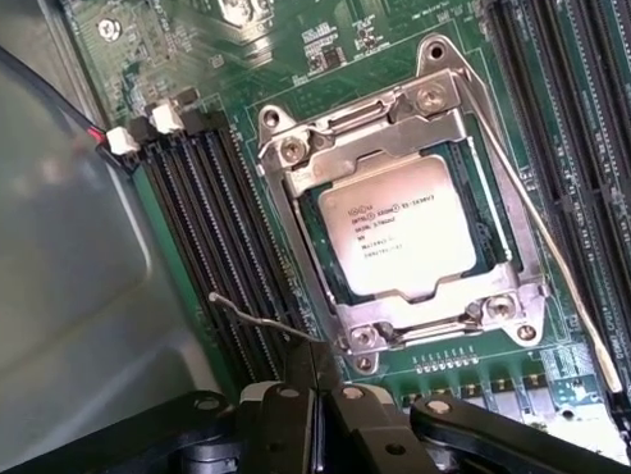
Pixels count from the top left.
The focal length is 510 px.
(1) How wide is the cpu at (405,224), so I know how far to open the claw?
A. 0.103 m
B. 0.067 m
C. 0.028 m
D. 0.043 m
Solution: D.
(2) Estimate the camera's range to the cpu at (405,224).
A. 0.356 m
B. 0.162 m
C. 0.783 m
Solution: B.
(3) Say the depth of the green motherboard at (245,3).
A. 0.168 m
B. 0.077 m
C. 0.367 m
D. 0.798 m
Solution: A.
